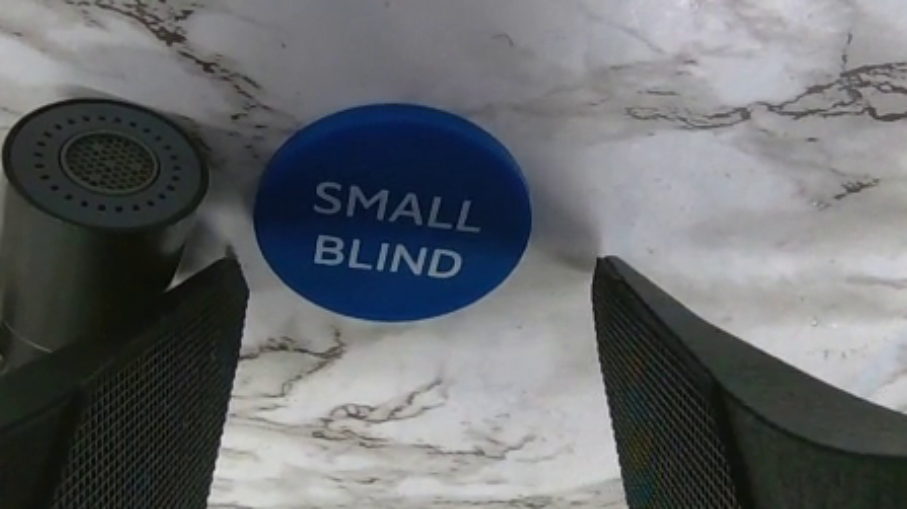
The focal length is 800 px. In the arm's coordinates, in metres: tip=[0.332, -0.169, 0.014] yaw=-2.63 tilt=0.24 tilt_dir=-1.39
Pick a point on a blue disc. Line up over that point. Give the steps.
Blue disc: at (394, 207)
Spot straight below the gripper: (417, 272)
Error right in the image ≈ -0.004 m
Error up in the image ≈ 0.018 m
Image right, in the arm's axes = (cos(yaw), sin(yaw)) = (cos(-2.63), sin(-2.63)) = (-0.872, -0.490)
Image up, in the arm's axes = (-sin(yaw), cos(yaw)) = (0.490, -0.872)
Move = error right · image right + error up · image up = -0.004 · (-0.872, -0.490) + 0.018 · (0.490, -0.872) = (0.012, -0.014) m
Target = tip + move = (0.332, -0.169) + (0.012, -0.014) = (0.344, -0.183) m
Distance to move = √(0.012² + (-0.014)²) = 0.018 m
Already lined up (within 0.02 m)? 0.018 < 0.02, so yes
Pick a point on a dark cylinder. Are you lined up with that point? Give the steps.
Dark cylinder: at (106, 183)
Spot straight below the gripper: (417, 272)
Error right in the image ≈ -0.044 m
Error up in the image ≈ 0.035 m
Image right, in the arm's axes = (cos(yaw), sin(yaw)) = (cos(-2.63), sin(-2.63)) = (-0.872, -0.490)
Image up, in the arm's axes = (-sin(yaw), cos(yaw)) = (0.490, -0.872)
Move = error right · image right + error up · image up = -0.044 · (-0.872, -0.490) + 0.035 · (0.490, -0.872) = (0.056, -0.009) m
Target = tip + move = (0.332, -0.169) + (0.056, -0.009) = (0.388, -0.178) m
Distance to move = √(0.056² + (-0.009)²) = 0.057 m
Lined up (within 0.02 m)? 0.057 ≥ 0.02, so no
